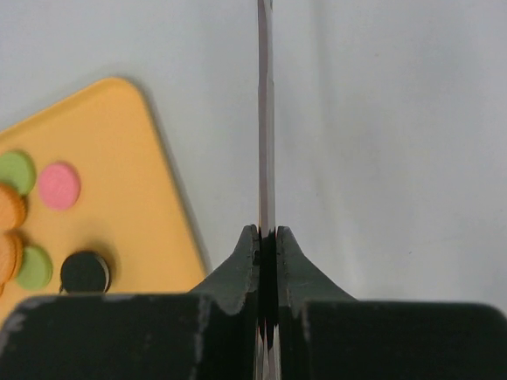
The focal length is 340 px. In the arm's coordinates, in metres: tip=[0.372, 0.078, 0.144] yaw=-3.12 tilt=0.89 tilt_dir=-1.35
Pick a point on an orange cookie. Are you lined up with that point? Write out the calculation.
Orange cookie: pixel (8, 209)
Where the gripper would land if lowered vertically: (312, 211)
Offset right in the picture ≈ -0.289 m
Offset up in the picture ≈ 0.001 m
Picture right, in the arm's axes = (cos(yaw), sin(yaw)) = (cos(-3.12), sin(-3.12)) = (-1.000, -0.022)
Picture up, in the arm's axes = (-sin(yaw), cos(yaw)) = (0.022, -1.000)
Move = offset right × picture right + offset up × picture up = -0.289 × (-1.000, -0.022) + 0.001 × (0.022, -1.000) = (0.289, 0.005) m
Target = tip + move = (0.372, 0.078) + (0.289, 0.005) = (0.661, 0.083) m
Length of the move = √(0.289² + 0.005²) = 0.289 m
Lined up (within 0.02 m)? 0.289 ≥ 0.02, so no
